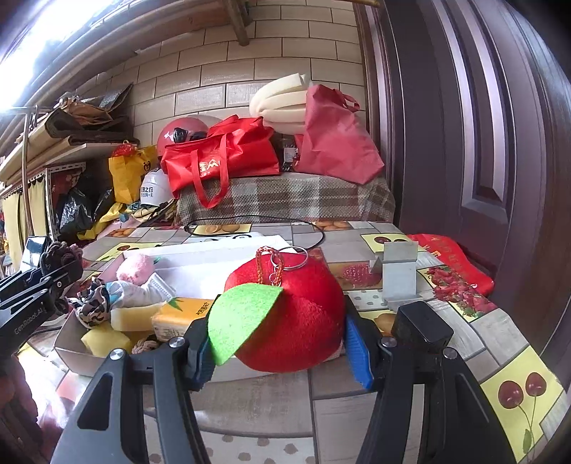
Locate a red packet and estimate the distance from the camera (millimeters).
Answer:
(453,261), 504 millimeters

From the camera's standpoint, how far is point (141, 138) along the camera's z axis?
909mm

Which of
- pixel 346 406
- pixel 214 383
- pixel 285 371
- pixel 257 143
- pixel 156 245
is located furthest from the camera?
pixel 257 143

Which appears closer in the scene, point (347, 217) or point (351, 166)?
point (351, 166)

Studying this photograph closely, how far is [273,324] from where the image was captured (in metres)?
0.087

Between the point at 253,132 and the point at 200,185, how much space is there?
9.49 inches

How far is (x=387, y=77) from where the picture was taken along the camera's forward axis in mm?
583

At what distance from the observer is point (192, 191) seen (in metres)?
0.702

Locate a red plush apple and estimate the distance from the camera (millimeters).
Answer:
[296, 318], 88 millimeters

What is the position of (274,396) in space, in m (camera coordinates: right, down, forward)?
(-0.007, 0.131, 0.153)

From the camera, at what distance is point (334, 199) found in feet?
2.138

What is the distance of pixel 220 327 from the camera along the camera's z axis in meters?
0.079

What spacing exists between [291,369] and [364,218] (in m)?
0.627

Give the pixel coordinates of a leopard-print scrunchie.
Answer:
(93,311)

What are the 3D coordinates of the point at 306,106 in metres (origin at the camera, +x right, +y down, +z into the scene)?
(0.076, -0.432, 0.603)

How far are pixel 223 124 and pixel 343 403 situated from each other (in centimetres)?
81.2

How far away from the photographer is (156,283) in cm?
24.8

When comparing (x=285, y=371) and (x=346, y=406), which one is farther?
(x=346, y=406)

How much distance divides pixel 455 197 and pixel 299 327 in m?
0.755

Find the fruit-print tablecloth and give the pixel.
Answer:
(500, 357)

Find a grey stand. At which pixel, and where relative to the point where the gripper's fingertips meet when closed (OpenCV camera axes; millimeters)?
(400,275), offset (164, 11, 146)

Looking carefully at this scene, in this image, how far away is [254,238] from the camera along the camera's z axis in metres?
0.383

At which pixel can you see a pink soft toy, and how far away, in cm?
(136, 268), 27.4 cm
